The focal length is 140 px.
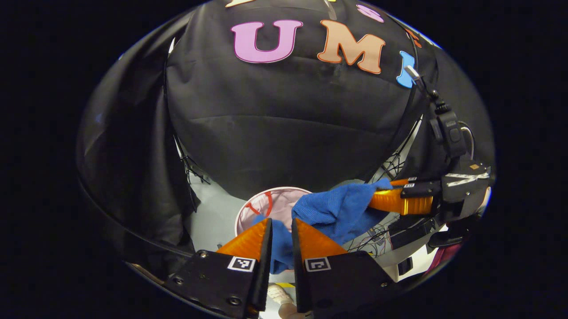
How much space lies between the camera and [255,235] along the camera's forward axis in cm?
10.0

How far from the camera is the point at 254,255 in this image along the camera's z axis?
7.2 centimetres

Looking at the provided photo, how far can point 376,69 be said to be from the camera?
0.910 feet

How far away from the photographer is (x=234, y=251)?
0.243ft

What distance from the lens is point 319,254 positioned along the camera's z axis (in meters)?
0.07
